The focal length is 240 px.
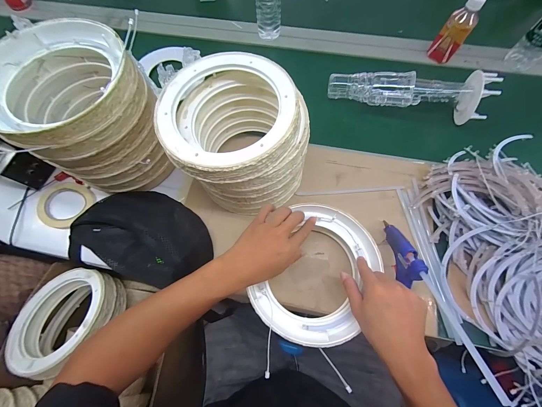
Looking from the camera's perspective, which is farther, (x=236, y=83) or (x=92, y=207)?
(x=92, y=207)

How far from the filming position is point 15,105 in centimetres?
36.2

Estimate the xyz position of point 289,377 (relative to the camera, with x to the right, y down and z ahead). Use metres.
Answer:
(0.036, 0.336, 0.462)

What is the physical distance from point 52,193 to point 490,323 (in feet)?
2.828

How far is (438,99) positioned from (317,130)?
465mm

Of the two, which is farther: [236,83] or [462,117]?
[462,117]

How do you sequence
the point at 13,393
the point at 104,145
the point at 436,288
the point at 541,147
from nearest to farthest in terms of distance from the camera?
the point at 104,145 → the point at 436,288 → the point at 13,393 → the point at 541,147

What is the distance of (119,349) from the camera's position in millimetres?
277

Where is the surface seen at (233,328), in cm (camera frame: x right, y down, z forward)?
(-8.9, 29.3, 56.0)

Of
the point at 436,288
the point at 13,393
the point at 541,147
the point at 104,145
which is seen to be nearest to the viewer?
the point at 104,145

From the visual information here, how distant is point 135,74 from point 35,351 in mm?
620

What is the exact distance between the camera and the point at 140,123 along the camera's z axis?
388 millimetres

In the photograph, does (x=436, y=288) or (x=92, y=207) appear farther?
(x=92, y=207)

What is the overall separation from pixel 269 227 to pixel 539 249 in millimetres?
411

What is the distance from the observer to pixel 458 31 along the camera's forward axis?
1.784 ft

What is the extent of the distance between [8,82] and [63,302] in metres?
0.540

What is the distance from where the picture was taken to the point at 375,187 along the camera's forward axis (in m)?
0.492

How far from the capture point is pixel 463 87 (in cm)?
51.1

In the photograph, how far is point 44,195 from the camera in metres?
0.504

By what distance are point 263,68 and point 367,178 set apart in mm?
296

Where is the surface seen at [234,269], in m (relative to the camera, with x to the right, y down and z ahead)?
(-0.049, 0.090, 0.327)

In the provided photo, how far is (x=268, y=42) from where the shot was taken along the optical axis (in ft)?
2.261

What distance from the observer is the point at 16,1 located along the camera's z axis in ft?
2.297
